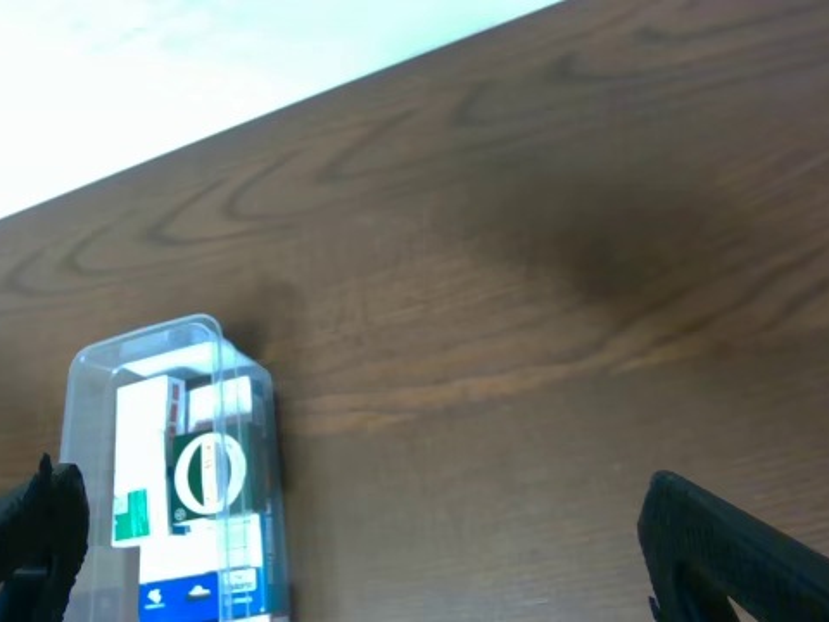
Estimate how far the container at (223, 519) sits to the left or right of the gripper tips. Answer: Left by 99 mm.
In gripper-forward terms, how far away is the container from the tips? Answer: 221 mm.
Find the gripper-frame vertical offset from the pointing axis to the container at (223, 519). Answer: Down by 224 mm.
